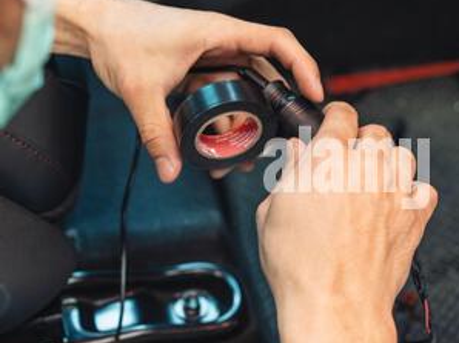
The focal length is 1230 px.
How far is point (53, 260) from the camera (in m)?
0.78
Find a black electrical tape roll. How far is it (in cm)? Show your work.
Location: (239, 125)
Endpoints: (177, 139), (271, 109)
Apparent span = √((271 - 177)² + (139 - 109)²) = 99 px
Real span ≈ 6.1 cm
Depth = focal length × real span / apparent span = 1230 × 6.1 / 99 = 75.8 cm
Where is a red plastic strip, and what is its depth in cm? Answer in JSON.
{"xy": [393, 76], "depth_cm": 120.0}
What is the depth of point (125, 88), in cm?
77.0
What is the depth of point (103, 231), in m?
0.89
